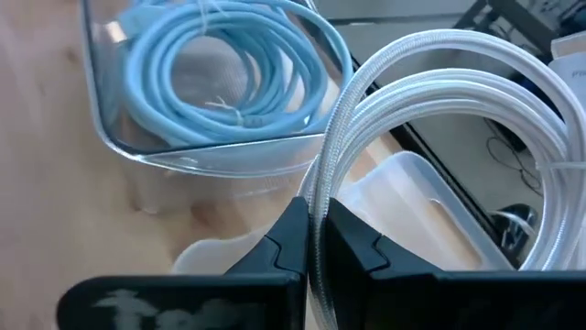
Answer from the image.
**How far is it from the surface at 419,98 over to the surface at 400,98? In millimetres, please. No need to be exact. Reply in plain English.**
Between the surface at 419,98 and the surface at 400,98, the distance is 9 mm.

**From the viewpoint of this shot, is the surface at 510,161 under 5000 mm away?**
yes

**More than 200 mm between the camera and the surface at 196,57?**
yes

**Which of the surface at 288,54 and the surface at 400,98 is at the front, depth-wise? Reply in plain English.**
In the depth comparison of the surface at 288,54 and the surface at 400,98, the closer one is the surface at 400,98.

**Camera distance of the surface at 49,220? In millimetres, please. No need to be exact. Reply in plain English.**
From the viewpoint of this photo, the surface at 49,220 is 185 mm away.

